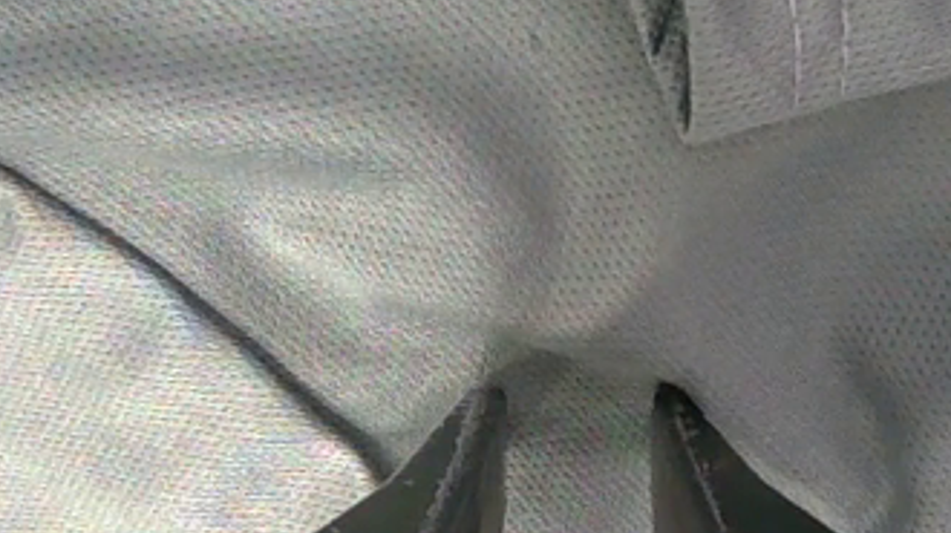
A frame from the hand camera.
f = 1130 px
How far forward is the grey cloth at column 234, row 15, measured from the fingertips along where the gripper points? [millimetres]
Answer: ~25 millimetres
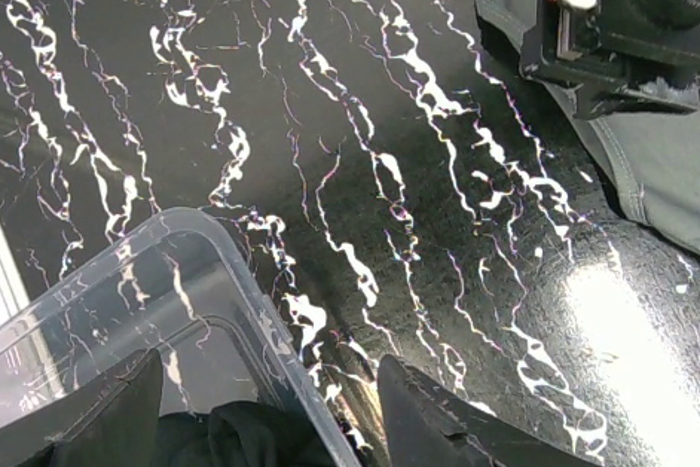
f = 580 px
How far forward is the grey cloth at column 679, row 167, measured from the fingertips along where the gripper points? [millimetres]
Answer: ~225 millimetres
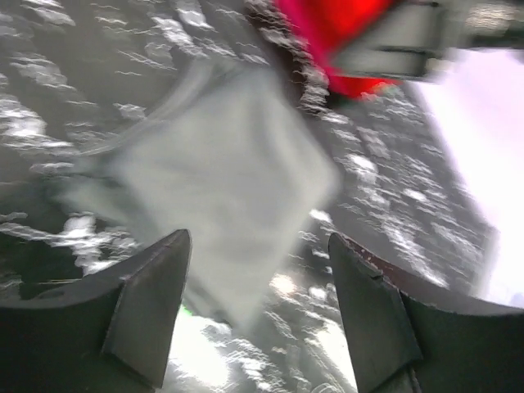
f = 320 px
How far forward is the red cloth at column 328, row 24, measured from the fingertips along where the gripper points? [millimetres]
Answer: ~352 millimetres
